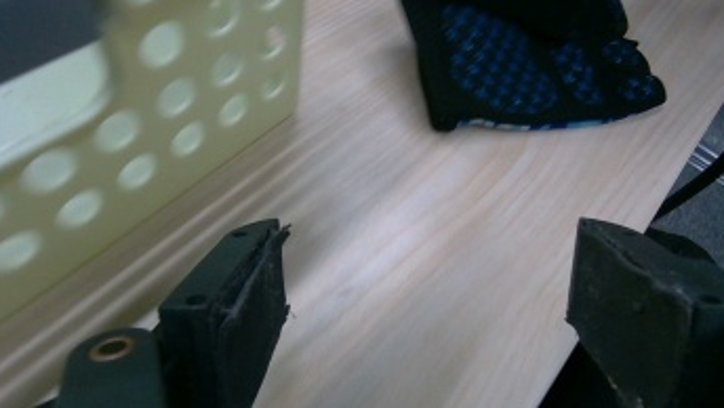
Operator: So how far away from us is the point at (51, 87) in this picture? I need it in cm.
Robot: 8.7 cm
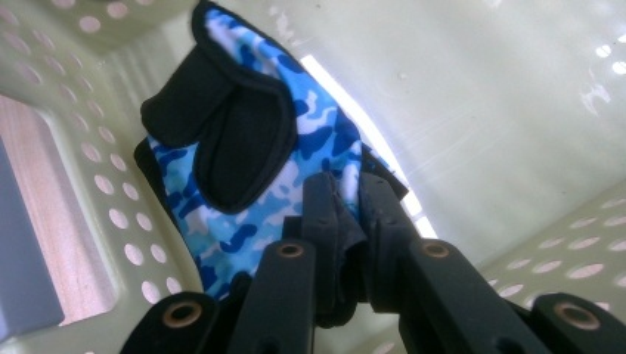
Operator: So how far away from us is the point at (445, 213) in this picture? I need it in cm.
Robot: 14.8 cm
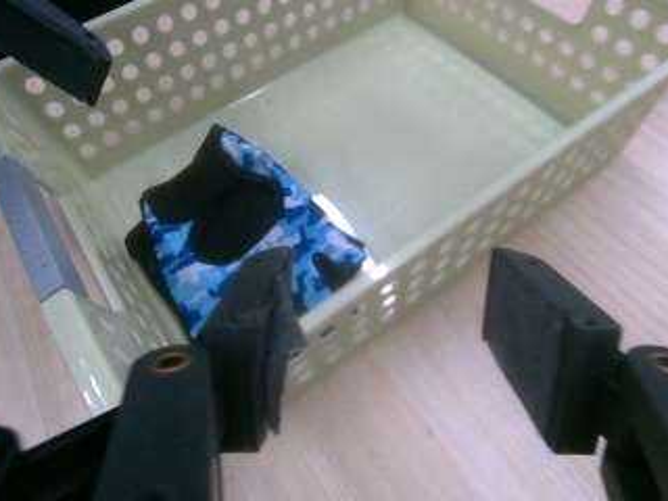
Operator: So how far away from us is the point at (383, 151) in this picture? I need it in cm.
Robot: 27.7 cm
